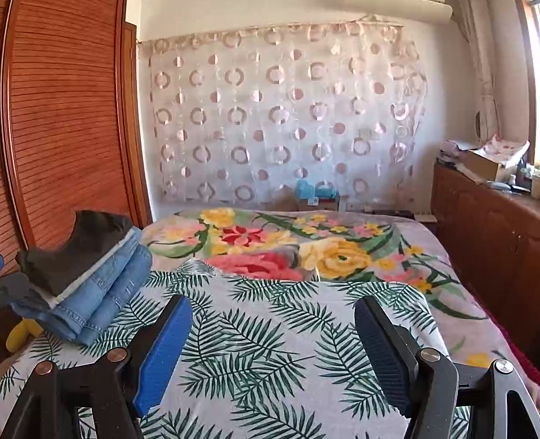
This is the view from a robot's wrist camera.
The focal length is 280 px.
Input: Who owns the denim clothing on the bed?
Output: I can't tell who owns it from this picture.
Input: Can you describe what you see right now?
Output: I see a bed with leaf-patterned and flowered bedding, folded denim and dark clothing on the left, a patterned curtain or sheet on the wall behind it, and a cluttered wooden cabinet on the right, with my two gripper fingers in front.
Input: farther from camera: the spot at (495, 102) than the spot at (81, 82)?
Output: yes
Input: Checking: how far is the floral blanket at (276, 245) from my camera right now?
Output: 124 centimetres
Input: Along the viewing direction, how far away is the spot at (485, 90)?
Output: 142 centimetres
